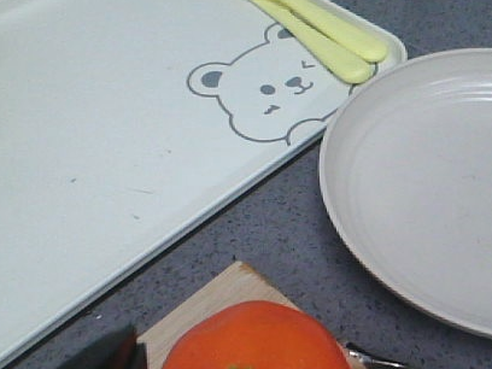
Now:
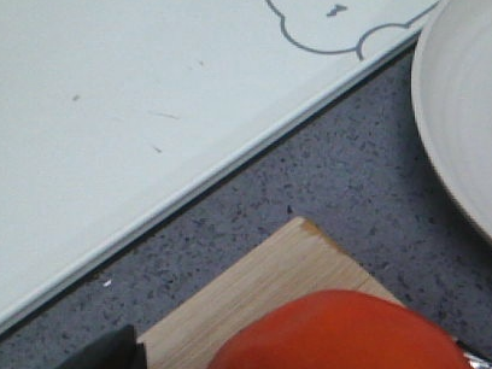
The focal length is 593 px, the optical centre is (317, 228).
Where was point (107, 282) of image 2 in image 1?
[98, 316]
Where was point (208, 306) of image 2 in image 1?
[172, 326]
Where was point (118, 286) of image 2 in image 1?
[107, 318]
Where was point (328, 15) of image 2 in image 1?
[265, 112]
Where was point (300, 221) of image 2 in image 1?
[240, 263]
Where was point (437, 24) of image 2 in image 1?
[339, 121]
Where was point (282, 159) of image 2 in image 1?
[229, 221]
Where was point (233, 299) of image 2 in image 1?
[190, 320]
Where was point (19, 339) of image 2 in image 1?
[34, 357]
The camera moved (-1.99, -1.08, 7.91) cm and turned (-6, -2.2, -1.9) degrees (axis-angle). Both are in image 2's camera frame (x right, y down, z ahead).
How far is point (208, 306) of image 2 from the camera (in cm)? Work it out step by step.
Same point in image 1: (172, 326)
Lens distortion: small
Corrected for the turn = (172, 326) rotated by (6, 2.2, 1.9) degrees = (195, 258)
Parallax in y = 258 - 306 = -48 px
Pixels from centre = 258 - 228 = 30 px
Depth = (focal length * move down - pixels from centre * move ahead) / parallax = (593 * (-1.08) - 30 * 7.91) / (-48) = (-640.44 - 237.3) / (-48) = -877.74 / (-48) = 18.3 cm
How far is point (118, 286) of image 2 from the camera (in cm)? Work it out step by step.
Same point in image 1: (107, 318)
Lens distortion: small
Corrected for the turn = (107, 318) rotated by (6, 2.2, 1.9) degrees = (132, 248)
Parallax in y = 248 - 286 = -38 px
Pixels from centre = 248 - 228 = 20 px
Depth = (focal length * move down - pixels from centre * move ahead) / parallax = (593 * (-1.08) - 20 * 7.91) / (-38) = (-640.44 - 158.2) / (-38) = -798.64 / (-38) = 21.0 cm
